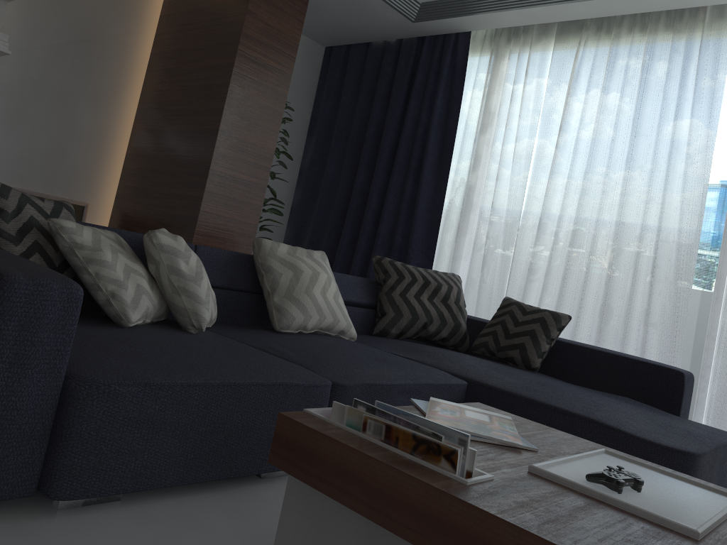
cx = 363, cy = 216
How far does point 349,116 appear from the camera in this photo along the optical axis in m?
5.41

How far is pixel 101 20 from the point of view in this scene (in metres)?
4.33

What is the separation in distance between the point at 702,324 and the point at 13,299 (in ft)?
11.4

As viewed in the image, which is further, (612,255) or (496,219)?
(496,219)

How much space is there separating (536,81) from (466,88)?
1.86ft

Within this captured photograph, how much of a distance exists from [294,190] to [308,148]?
0.40 meters

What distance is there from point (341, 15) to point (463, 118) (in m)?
1.26

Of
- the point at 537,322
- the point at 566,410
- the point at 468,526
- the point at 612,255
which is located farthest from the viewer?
the point at 612,255

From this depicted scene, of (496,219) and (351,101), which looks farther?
(351,101)

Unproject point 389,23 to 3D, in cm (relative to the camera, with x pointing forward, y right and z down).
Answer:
(488, 20, -150)

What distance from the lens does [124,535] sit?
133 centimetres

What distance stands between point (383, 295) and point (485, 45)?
2294mm

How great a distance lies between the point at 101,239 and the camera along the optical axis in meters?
2.02

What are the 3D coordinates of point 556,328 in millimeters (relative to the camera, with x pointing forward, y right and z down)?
(3215, 988, 576)

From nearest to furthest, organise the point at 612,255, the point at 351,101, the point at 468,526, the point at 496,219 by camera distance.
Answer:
the point at 468,526 < the point at 612,255 < the point at 496,219 < the point at 351,101

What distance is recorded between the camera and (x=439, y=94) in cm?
478

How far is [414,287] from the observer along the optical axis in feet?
11.4

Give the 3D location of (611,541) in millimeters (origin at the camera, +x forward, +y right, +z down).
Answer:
(923, 365, 479)

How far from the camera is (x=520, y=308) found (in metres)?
3.38

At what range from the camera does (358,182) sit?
5121mm

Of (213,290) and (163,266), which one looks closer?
(163,266)

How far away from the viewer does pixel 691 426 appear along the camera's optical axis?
99.2 inches

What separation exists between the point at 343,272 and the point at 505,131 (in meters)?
1.72
